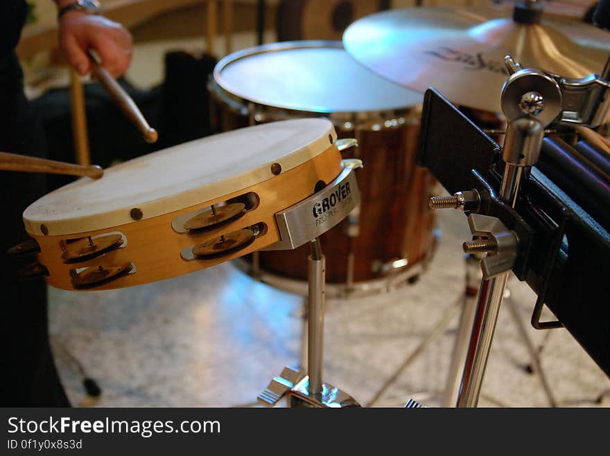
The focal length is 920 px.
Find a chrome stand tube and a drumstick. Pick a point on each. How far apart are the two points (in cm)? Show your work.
Chrome stand tube: pixel (498, 281), depth ≈ 67.1 cm
Drumstick: pixel (123, 99), depth ≈ 82.8 cm
Gap in the image plane ≈ 34.1 cm
Depth gap = 82.8 - 67.1 = 15.7 cm
Total distance = √(gap in the image plane² + depth gap²) = √(34.1² + 15.7²) = 37.5 cm
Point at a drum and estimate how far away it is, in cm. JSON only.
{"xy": [184, 207], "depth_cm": 65.5}
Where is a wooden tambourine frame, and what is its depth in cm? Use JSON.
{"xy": [172, 243], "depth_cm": 66.3}
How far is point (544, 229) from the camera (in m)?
0.60
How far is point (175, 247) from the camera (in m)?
0.67
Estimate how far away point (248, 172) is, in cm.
66.3
